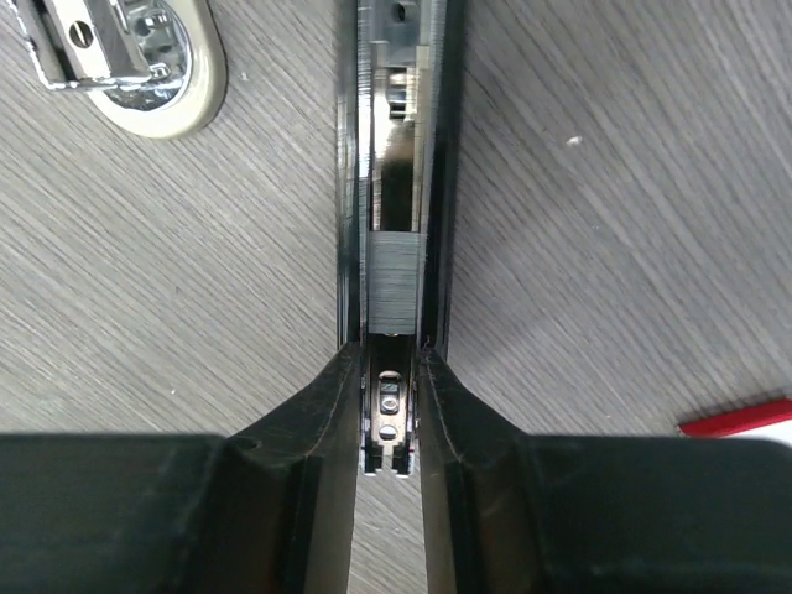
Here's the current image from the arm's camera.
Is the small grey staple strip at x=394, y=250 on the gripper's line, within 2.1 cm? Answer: nope
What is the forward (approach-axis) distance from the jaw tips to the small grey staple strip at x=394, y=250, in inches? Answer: ~0.4 in
